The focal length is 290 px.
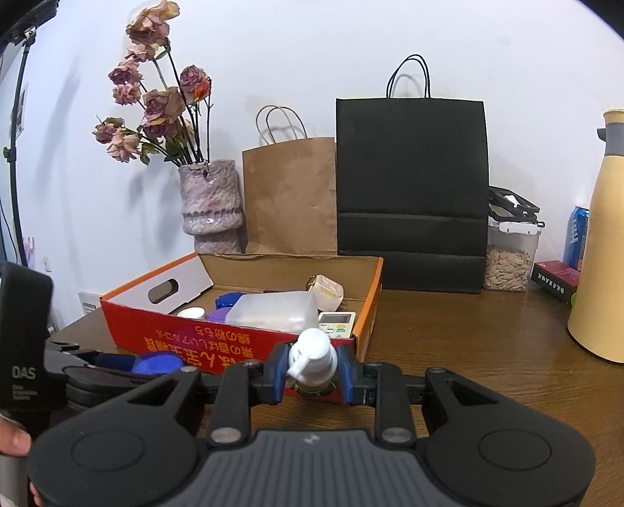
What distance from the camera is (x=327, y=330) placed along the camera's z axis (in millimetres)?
324

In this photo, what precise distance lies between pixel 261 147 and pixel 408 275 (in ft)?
1.24

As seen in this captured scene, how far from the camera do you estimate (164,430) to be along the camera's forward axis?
0.05m

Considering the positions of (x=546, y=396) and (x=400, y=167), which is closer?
(x=546, y=396)

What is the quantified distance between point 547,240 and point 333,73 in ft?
1.88

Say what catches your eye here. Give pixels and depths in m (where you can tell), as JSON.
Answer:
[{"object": "cream jug", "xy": [602, 242]}, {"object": "black paper bag", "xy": [411, 191], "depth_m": 0.428}, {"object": "brown paper bag", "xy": [290, 195], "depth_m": 0.532}, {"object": "white remote control", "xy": [336, 321], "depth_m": 0.359}, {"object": "small white pump bottle", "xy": [312, 352]}]

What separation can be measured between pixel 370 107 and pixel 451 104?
0.14m

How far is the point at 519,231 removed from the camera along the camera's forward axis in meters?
0.39

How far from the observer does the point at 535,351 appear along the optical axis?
26.7 cm

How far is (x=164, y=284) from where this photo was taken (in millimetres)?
434

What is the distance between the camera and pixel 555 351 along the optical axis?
0.26m

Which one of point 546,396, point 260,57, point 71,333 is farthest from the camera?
point 260,57

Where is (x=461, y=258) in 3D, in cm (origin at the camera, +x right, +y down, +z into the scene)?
(24.3, -4.0, 43.2)

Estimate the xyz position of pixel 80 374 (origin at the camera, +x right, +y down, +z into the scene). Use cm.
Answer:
(-14.5, 5.8, 13.1)

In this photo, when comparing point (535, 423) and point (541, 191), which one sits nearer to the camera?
point (535, 423)

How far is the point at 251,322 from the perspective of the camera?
27.3 centimetres

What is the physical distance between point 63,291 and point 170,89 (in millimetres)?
1310

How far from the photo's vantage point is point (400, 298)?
1.450 feet
